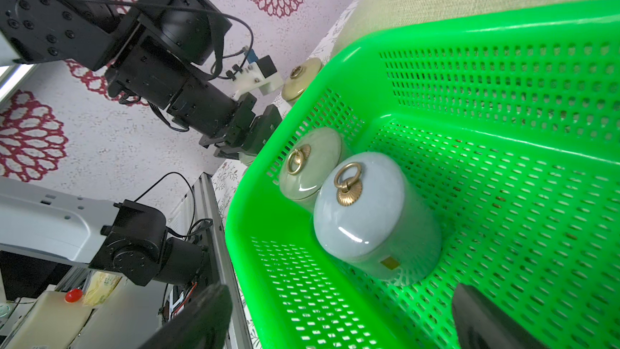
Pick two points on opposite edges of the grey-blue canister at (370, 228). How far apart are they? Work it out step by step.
Real size: about 7.4 cm
Edges: (334, 256), (418, 193)
Size in pixels = sqrt((418 - 334)^2 + (256 - 193)^2) = 105 px
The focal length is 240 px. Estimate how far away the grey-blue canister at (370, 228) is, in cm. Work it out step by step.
Distance from the camera = focal length * real size / size in pixels = 240 * 7.4 / 105 = 16.9 cm
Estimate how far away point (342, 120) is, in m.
0.323
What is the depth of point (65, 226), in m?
0.290
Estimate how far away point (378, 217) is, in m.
0.159
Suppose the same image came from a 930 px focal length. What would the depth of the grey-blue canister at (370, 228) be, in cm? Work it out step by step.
Distance from the camera = focal length * real size / size in pixels = 930 * 7.4 / 105 = 65.5 cm
